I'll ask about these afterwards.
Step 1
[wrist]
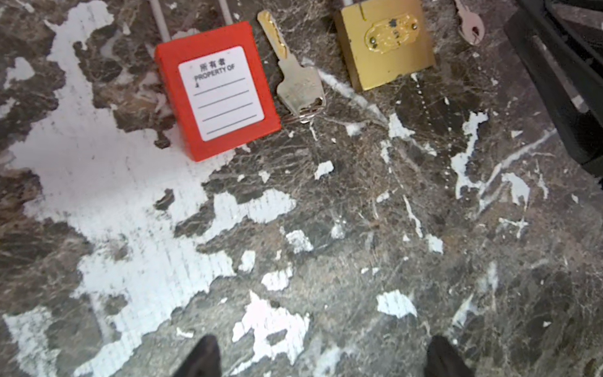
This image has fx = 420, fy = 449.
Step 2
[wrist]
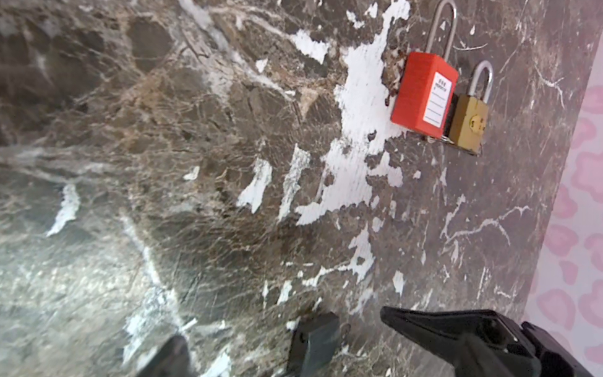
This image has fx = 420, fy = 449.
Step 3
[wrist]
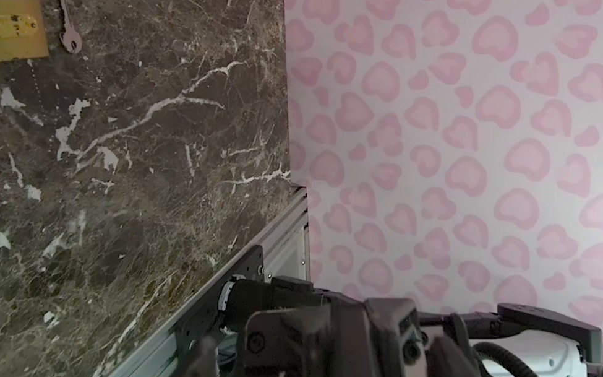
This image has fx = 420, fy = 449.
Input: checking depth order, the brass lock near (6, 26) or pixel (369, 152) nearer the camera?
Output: The brass lock near (6, 26).
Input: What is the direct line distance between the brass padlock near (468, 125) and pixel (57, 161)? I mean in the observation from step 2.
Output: About 283mm.
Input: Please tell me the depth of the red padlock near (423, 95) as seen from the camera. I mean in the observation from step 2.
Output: About 250mm.
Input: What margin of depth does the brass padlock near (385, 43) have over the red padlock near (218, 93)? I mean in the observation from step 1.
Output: About 30mm.
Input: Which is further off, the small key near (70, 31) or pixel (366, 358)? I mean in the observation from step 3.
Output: The small key near (70, 31).
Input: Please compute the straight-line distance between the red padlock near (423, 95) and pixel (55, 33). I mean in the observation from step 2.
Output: About 197mm.
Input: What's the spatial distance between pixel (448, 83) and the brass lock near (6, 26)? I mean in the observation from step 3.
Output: About 638mm.
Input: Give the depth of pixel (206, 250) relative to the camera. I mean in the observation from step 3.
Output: About 543mm.
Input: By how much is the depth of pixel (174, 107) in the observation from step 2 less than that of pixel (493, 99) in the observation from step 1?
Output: 90mm.
